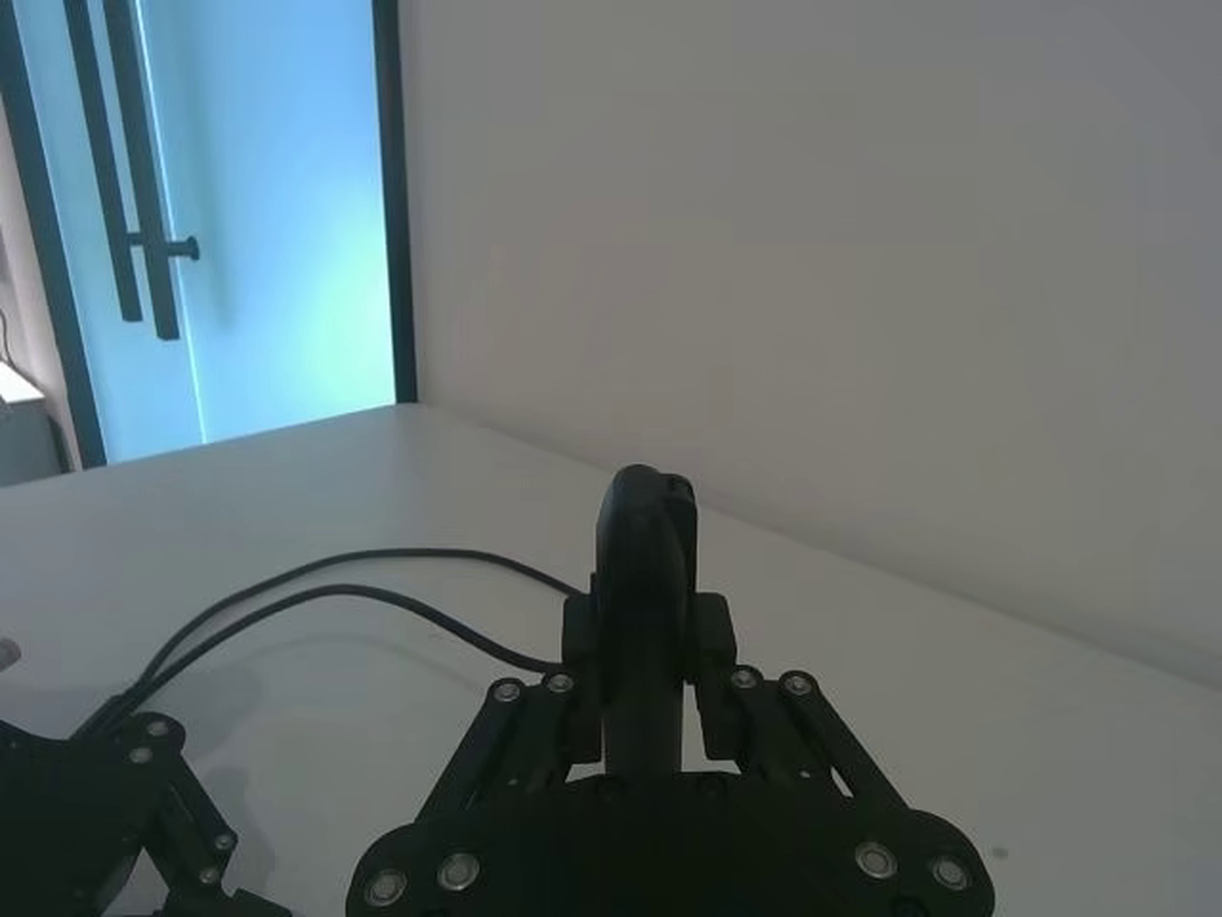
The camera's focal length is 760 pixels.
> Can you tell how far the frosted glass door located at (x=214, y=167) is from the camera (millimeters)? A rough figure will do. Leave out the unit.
1093
